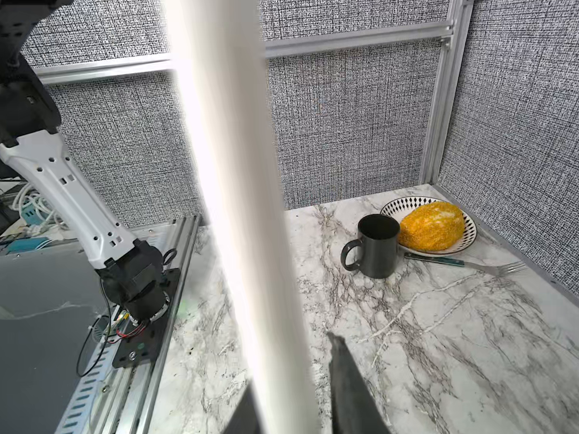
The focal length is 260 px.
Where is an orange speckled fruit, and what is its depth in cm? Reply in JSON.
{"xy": [432, 227], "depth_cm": 54.5}
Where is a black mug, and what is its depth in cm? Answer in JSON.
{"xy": [375, 241], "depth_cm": 48.2}
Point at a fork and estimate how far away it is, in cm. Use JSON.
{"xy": [502, 270], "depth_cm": 52.3}
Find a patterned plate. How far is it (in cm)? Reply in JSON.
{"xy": [401, 206], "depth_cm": 69.0}
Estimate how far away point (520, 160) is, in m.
0.572
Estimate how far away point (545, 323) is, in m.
0.429
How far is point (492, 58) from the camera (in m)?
0.600
